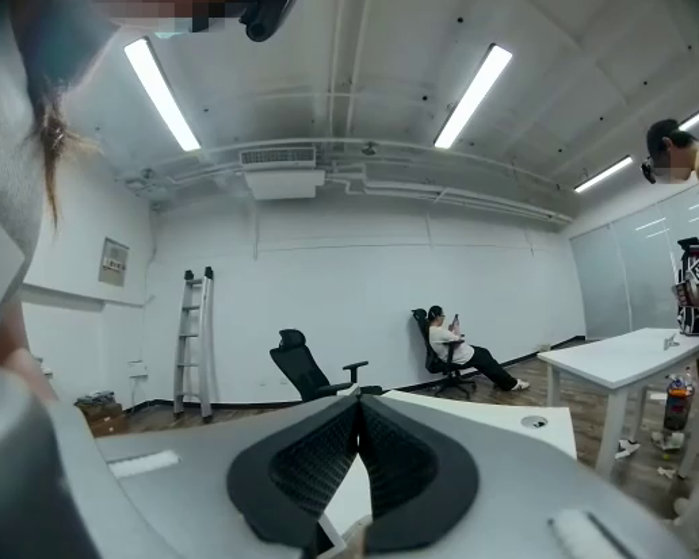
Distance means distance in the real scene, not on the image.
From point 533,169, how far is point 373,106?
3280mm

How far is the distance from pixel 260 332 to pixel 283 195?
1698mm

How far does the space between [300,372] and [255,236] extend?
186.8 centimetres

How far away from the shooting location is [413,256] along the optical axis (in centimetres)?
268.9

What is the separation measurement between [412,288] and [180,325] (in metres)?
2.883

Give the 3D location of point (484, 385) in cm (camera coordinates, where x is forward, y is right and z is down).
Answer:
(204.3, 166.1, 129.7)

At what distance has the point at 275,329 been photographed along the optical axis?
228.8 cm

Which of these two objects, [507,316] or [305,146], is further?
[507,316]

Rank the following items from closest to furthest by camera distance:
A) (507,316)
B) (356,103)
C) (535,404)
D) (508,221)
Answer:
(535,404) < (356,103) < (507,316) < (508,221)

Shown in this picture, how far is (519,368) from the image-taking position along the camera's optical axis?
2.208 meters

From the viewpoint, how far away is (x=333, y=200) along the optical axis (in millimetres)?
2732

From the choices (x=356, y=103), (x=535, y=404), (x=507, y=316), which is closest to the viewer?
(x=535, y=404)

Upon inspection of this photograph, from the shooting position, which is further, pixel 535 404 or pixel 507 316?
pixel 507 316

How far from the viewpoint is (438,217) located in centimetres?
288.7

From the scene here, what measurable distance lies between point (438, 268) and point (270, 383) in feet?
8.582

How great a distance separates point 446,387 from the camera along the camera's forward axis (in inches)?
83.48

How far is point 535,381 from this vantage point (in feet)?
5.615

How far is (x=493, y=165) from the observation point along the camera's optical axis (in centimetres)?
266.1

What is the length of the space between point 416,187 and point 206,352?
3268 millimetres

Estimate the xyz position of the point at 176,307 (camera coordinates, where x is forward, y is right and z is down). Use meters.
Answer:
(2.167, -2.195, 0.331)

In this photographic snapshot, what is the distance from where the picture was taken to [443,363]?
81.43 inches

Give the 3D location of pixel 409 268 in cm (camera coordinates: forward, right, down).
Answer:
(264.3, 79.7, -15.0)

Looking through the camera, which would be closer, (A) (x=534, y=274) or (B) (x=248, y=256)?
(B) (x=248, y=256)
